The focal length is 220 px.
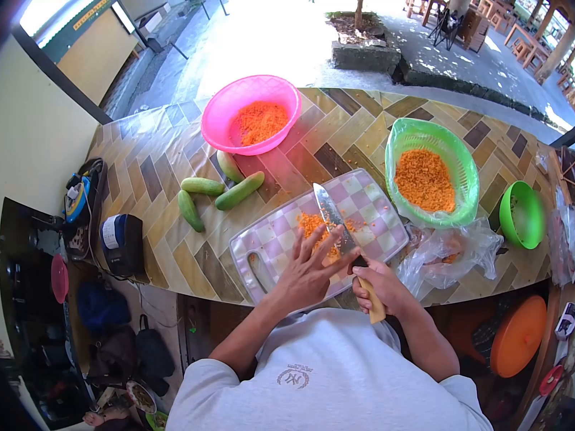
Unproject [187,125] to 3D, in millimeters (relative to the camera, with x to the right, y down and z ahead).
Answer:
(-316, -278, 602)

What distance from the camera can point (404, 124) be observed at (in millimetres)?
378

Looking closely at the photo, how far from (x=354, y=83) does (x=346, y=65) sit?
242 mm

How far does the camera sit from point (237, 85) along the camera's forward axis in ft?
1.697

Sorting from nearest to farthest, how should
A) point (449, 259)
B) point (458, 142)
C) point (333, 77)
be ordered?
point (458, 142) < point (449, 259) < point (333, 77)

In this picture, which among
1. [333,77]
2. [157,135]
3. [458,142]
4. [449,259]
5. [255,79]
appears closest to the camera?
[458,142]

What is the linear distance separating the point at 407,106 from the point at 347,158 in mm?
280

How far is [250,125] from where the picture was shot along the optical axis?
0.558 m

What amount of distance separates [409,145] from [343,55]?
70.95 inches

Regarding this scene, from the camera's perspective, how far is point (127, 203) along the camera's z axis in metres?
0.566

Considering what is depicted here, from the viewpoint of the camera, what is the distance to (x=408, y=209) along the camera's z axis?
348 millimetres

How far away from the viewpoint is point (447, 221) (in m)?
0.327

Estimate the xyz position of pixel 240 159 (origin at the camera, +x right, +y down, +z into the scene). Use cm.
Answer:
(-12.2, -14.4, 54.8)

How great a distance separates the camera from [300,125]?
547 millimetres

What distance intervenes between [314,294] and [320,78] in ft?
6.924

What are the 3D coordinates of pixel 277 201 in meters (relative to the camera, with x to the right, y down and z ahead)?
(-0.023, -0.031, 0.503)

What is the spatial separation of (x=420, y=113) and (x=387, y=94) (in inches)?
4.55

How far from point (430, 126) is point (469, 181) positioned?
0.491ft

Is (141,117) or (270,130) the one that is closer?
(270,130)

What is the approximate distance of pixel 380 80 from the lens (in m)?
1.794

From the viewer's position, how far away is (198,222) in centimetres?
49.0

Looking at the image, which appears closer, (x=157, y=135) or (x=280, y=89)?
(x=280, y=89)

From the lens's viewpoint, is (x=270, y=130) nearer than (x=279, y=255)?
No
